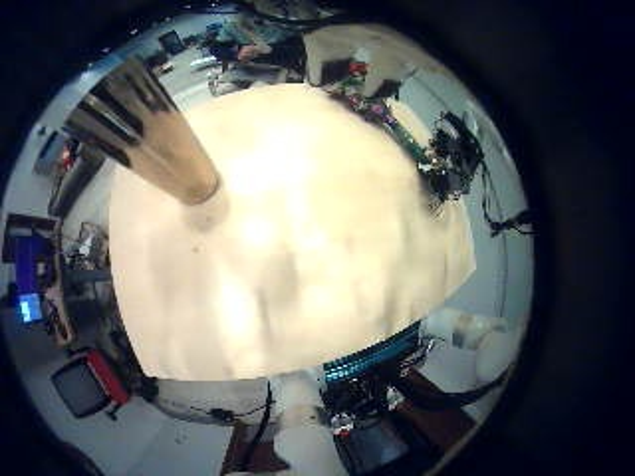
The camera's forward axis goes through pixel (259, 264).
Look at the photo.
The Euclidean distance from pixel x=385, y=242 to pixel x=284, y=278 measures 23 cm.
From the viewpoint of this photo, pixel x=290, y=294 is 27 cm away.
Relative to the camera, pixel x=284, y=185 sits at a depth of 27 cm.
